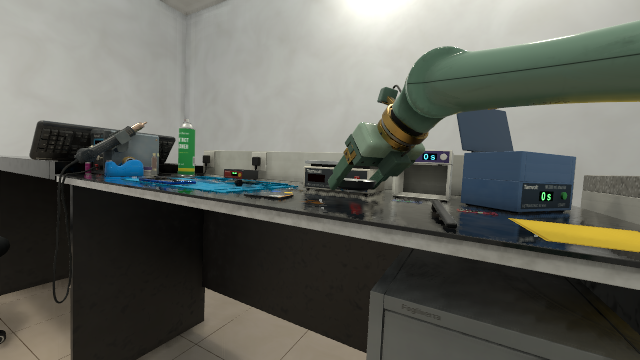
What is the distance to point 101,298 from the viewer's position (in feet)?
3.230

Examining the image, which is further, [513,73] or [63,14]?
[63,14]

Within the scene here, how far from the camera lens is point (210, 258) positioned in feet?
4.381

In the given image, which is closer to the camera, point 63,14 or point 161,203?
point 161,203

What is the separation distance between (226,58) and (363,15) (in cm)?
163.9

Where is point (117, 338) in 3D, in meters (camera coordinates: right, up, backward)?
(-0.819, -0.641, -1.041)

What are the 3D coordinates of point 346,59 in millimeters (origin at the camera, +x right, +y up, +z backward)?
(230, 1048, -2240)

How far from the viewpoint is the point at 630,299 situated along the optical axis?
0.389 metres

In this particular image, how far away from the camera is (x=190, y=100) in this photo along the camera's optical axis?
327.8 cm

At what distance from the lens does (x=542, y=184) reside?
1.597 ft

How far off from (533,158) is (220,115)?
3.070 m

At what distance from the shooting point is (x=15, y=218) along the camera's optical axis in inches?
62.29

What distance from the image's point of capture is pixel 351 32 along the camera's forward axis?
2212mm

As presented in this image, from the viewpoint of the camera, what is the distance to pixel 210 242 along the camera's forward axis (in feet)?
4.371

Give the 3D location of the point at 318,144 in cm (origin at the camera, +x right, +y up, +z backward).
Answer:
(-1.4, 33.0, -239.3)

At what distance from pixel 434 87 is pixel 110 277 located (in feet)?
4.207

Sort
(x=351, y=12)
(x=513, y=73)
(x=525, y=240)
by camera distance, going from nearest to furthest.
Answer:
(x=513, y=73), (x=525, y=240), (x=351, y=12)

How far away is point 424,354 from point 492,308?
11.6cm

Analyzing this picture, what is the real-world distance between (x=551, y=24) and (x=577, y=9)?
129mm

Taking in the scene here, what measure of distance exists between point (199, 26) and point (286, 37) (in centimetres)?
139.2

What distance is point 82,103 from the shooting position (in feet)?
8.040

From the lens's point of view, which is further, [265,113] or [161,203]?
[265,113]

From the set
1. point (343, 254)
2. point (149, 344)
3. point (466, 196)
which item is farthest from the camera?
point (149, 344)
